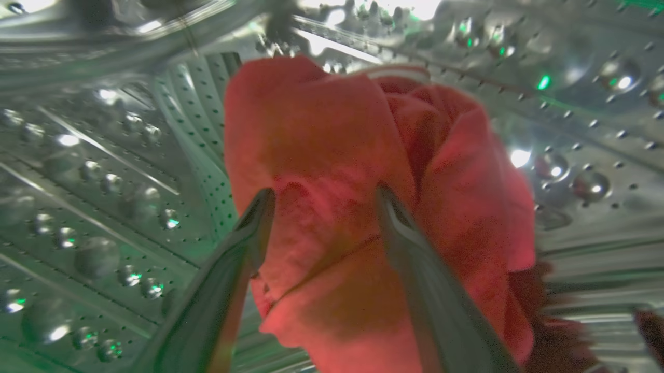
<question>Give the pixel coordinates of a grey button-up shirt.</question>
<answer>No grey button-up shirt in this image.</answer>
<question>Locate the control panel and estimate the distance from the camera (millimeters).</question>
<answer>Control panel not found.</answer>
